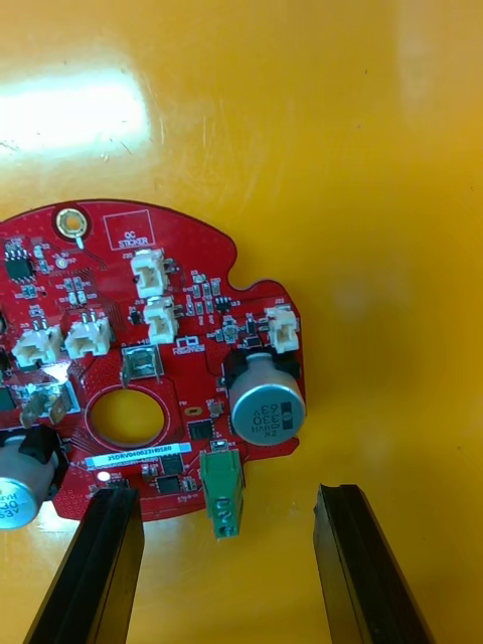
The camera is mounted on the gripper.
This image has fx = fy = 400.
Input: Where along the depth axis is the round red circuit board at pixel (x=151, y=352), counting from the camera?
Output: around 9.3 cm
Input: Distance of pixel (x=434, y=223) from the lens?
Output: around 10.0 cm
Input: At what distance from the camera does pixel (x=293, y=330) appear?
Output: around 8.8 cm
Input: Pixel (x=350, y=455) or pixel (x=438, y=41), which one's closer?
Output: pixel (x=438, y=41)
